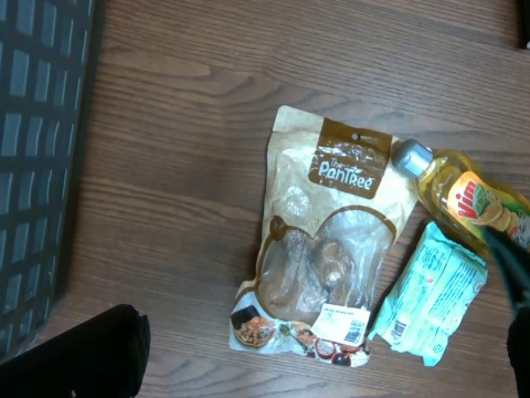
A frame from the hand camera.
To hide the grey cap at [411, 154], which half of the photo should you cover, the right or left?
right
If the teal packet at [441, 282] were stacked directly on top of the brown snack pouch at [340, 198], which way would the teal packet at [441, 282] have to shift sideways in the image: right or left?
left
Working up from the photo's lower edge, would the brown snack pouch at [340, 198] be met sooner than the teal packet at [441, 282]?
no
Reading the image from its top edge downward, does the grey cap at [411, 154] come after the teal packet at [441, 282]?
no
